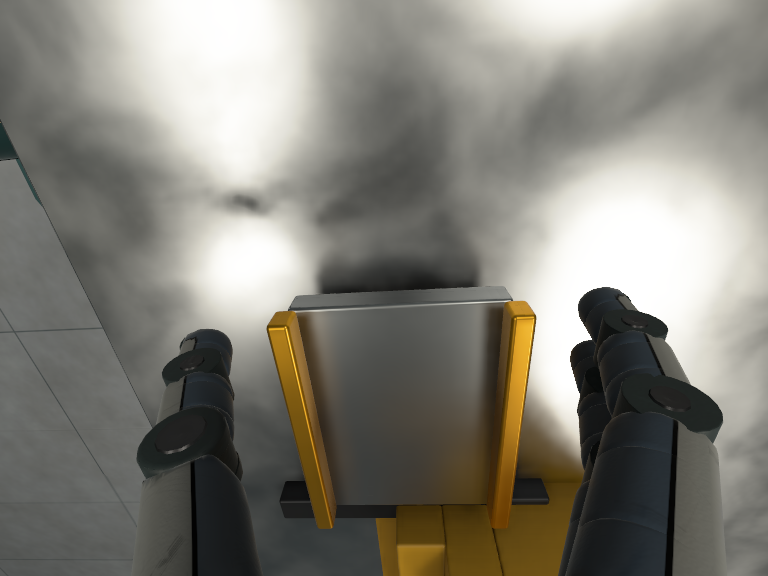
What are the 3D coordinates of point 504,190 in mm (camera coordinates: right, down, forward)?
(54, -44, 158)

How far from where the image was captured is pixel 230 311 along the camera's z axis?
19.1 cm

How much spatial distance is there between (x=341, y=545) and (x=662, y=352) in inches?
11.82

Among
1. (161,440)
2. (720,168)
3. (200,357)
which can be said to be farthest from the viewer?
(720,168)

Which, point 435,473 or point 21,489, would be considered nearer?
point 435,473

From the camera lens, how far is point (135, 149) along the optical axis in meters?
0.16

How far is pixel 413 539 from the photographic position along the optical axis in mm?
216

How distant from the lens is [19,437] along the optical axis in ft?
5.11

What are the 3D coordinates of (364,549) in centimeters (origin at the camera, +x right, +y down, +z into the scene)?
(-1.6, 21.2, 28.6)

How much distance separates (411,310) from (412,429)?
7.2 centimetres

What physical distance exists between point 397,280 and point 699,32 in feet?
0.49

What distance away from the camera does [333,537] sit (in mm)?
281

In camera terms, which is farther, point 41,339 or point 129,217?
point 41,339

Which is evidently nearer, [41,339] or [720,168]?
[720,168]

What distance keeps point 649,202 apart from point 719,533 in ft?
0.50

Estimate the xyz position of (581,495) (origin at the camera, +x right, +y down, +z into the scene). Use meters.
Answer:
(0.040, 0.042, 0.072)

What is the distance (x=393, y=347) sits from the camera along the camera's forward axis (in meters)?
0.16

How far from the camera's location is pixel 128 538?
1.87 meters

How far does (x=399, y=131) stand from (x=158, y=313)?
16.0 cm

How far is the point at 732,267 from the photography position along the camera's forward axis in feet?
0.56

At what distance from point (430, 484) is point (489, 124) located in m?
0.19

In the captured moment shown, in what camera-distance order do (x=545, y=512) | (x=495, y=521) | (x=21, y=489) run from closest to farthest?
(x=495, y=521), (x=545, y=512), (x=21, y=489)

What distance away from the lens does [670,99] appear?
14.0cm
